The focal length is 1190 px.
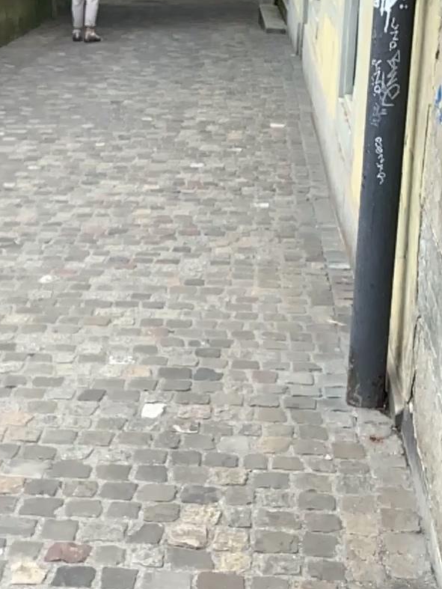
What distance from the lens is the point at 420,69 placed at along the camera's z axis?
300 cm

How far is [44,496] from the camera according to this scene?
2943mm

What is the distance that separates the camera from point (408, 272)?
10.1 ft

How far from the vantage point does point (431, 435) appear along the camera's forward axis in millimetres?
2770

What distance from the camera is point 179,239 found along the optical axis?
497 centimetres

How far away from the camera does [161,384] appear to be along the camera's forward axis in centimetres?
363

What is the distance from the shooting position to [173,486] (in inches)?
119

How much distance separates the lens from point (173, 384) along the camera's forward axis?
3629 mm
